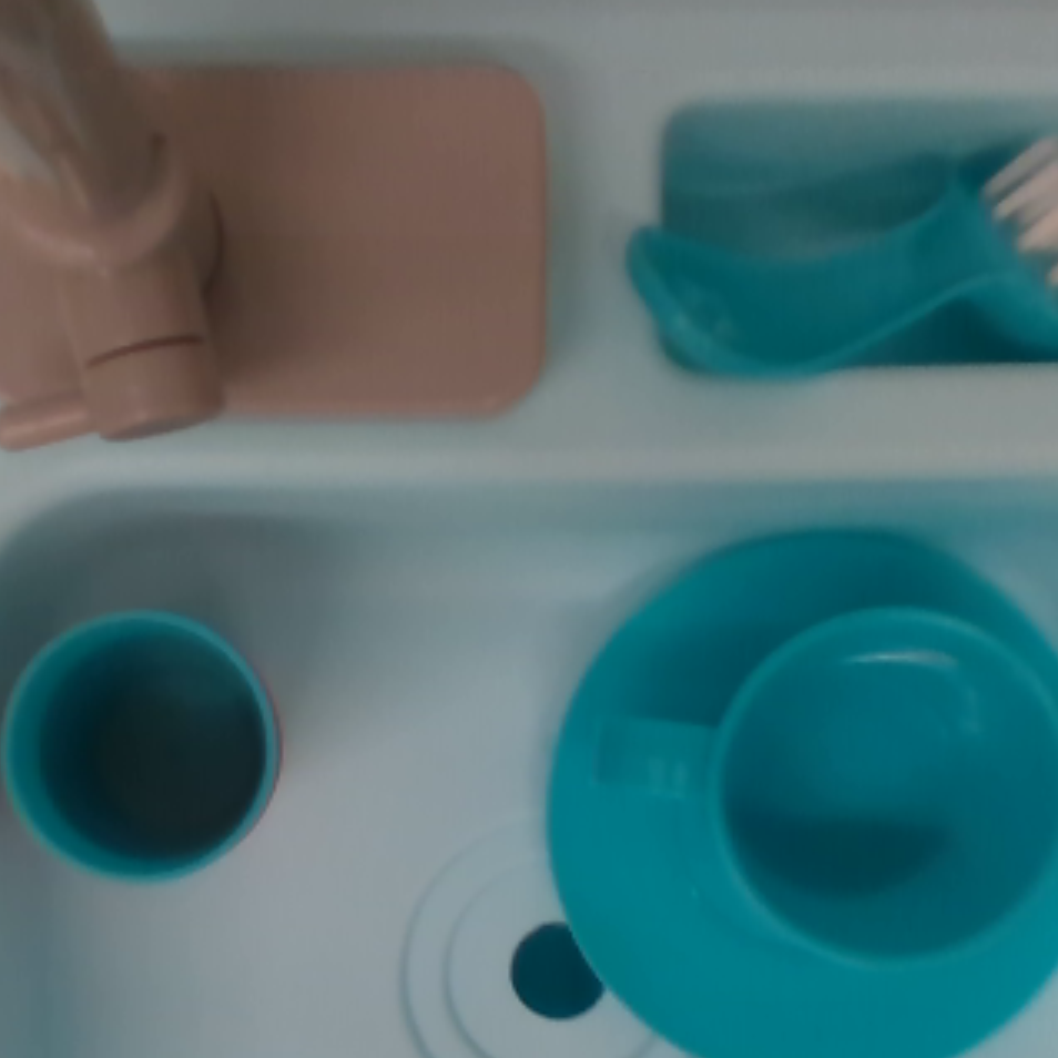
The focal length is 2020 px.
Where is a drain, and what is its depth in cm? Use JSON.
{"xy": [520, 1026], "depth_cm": 37.6}
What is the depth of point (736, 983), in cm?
36.5
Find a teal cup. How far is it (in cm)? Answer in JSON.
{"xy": [873, 796], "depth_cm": 36.7}
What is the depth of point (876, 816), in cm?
36.7
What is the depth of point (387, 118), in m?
0.293
